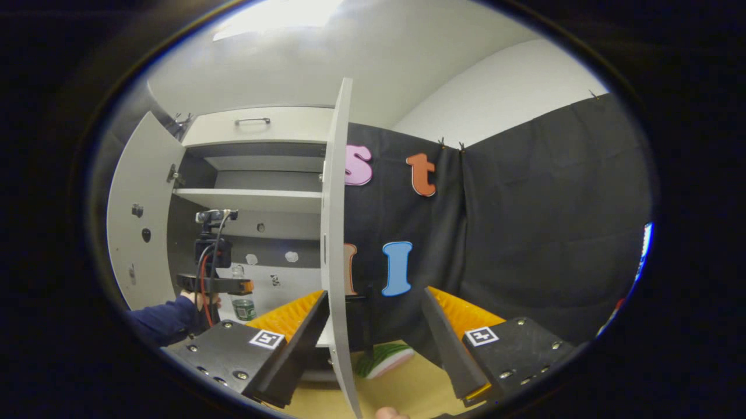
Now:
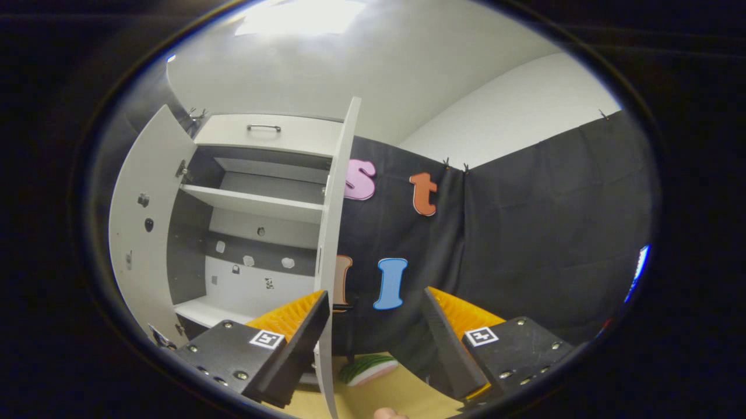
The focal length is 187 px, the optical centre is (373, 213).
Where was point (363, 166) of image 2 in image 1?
[358, 151]
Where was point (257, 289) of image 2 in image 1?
[263, 287]
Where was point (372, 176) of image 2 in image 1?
[368, 160]
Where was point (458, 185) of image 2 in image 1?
[456, 164]
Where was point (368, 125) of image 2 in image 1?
[360, 111]
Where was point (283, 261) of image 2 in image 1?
[287, 255]
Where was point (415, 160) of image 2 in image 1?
[410, 141]
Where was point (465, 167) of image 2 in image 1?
[461, 146]
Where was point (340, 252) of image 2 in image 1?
[345, 240]
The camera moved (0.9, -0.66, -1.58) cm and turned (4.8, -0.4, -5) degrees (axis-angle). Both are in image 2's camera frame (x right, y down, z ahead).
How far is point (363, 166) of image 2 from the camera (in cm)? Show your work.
In image 1: (358, 151)
Lens distortion: too large to triangulate
Estimated depth ≈ 90.7 cm
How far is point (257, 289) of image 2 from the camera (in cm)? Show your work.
In image 1: (263, 287)
Lens distortion: too large to triangulate
Estimated depth ≈ 56.8 cm
